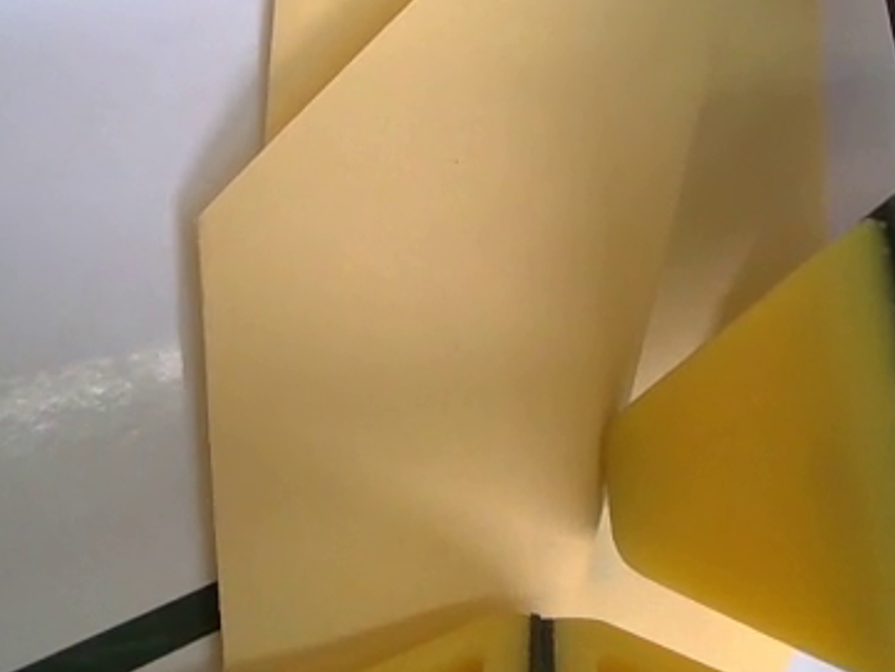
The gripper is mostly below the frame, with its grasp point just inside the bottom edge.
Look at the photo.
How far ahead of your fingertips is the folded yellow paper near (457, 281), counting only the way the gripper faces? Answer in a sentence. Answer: The along-axis distance from the fingertips to the folded yellow paper near (457, 281) works out to 23 millimetres.
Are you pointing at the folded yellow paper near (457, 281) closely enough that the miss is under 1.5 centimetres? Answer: no
